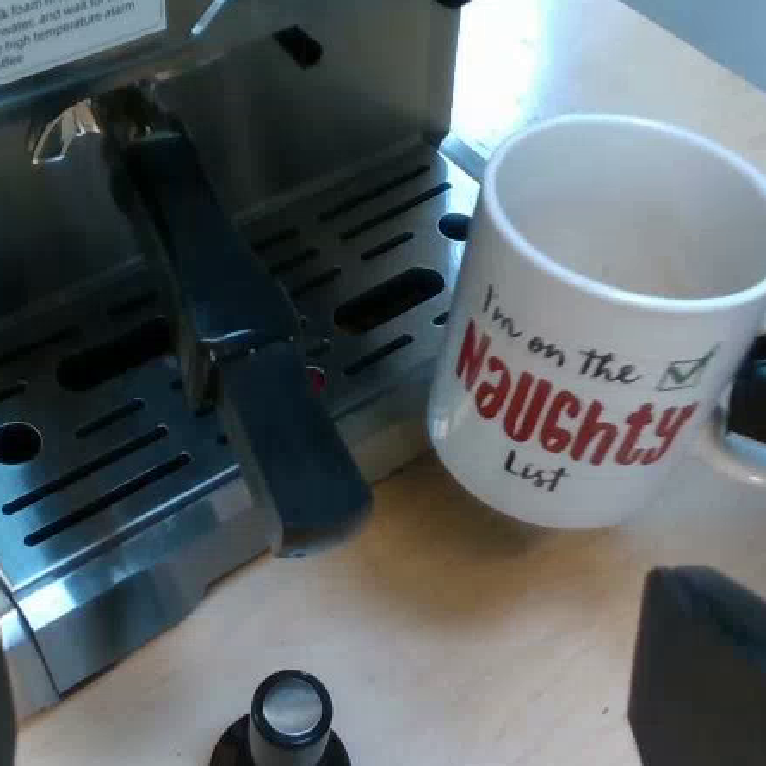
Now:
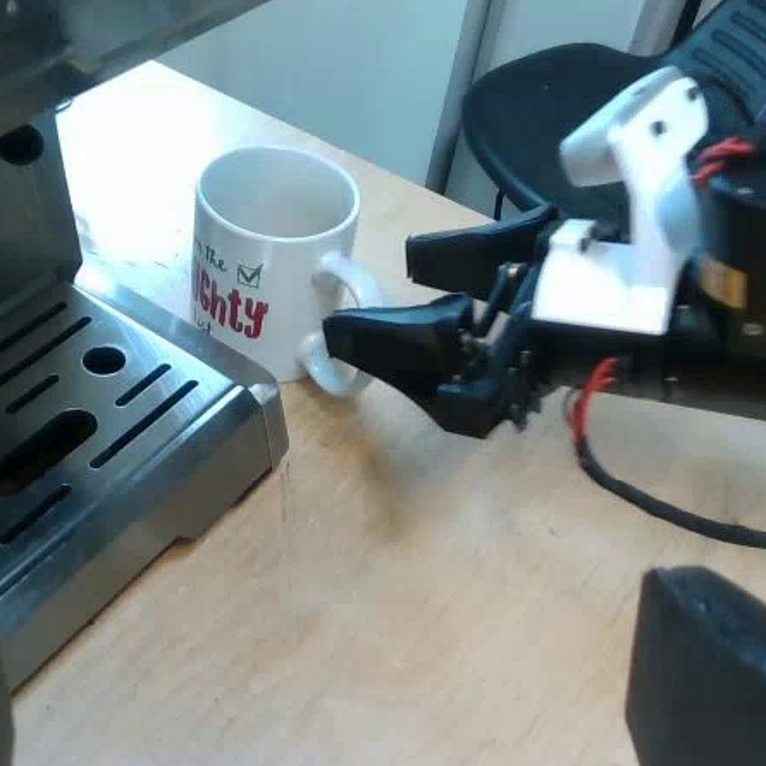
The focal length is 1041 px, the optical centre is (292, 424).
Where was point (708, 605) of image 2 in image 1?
on the gripper
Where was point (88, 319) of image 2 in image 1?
[448, 185]
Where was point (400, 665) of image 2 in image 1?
hidden
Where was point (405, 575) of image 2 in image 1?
[719, 497]
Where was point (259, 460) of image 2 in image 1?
hidden
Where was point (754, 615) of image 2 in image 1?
on the gripper
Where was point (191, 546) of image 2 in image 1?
hidden
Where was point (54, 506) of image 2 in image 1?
[396, 351]
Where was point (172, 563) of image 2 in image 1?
hidden
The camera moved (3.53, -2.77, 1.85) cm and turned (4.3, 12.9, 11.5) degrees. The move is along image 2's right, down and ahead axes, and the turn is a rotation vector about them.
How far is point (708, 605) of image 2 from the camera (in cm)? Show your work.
Match in image 1: it moves with the camera, so can't triangulate
Depth by eye ≈ 10.3 cm
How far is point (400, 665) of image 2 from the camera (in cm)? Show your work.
Match in image 1: hidden, so can't triangulate
Depth by eye ≈ 43.4 cm
